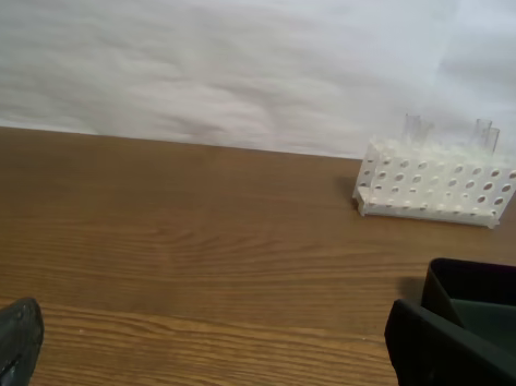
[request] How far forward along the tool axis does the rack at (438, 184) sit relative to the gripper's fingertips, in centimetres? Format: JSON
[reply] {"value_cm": 34.5}
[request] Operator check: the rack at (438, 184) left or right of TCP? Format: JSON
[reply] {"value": "right"}
